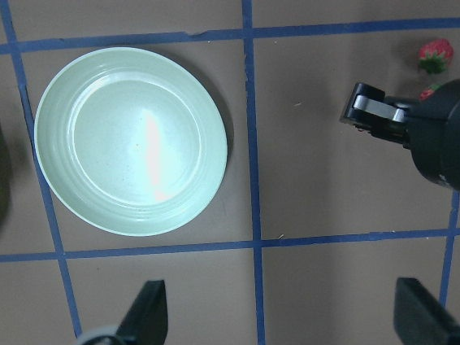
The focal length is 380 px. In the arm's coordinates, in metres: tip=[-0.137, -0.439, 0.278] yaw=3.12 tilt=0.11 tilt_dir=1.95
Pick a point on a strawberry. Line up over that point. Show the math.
Strawberry: at (436, 53)
Going straight down, the gripper lands at: (257, 153)
Offset right in the picture ≈ 0.175 m
Offset up in the picture ≈ 0.102 m
Picture right, in the arm's axes = (cos(yaw), sin(yaw)) = (cos(3.12), sin(3.12)) = (-1.000, 0.022)
Picture up, in the arm's axes = (-sin(yaw), cos(yaw)) = (-0.022, -1.000)
Move = offset right · picture right + offset up · picture up = 0.175 · (-1.000, 0.022) + 0.102 · (-0.022, -1.000) = (-0.177, -0.098) m
Target = tip + move = (-0.137, -0.439) + (-0.177, -0.098) = (-0.314, -0.537) m
Distance to move = √((-0.177)² + (-0.098)²) = 0.202 m
Lined up before the move (within 0.02 m)? 0.202 ≥ 0.02, so no
